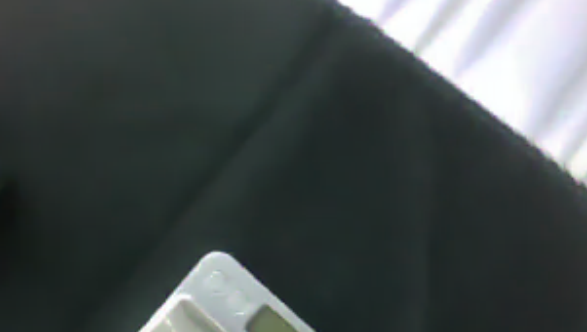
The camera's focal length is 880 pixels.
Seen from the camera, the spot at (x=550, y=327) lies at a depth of 15.3 inches.
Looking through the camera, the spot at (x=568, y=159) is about 15.8 inches away.
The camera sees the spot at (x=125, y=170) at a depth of 15.0 inches.
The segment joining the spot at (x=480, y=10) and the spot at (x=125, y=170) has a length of 6.8 inches.
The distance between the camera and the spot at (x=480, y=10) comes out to 15.9 inches.
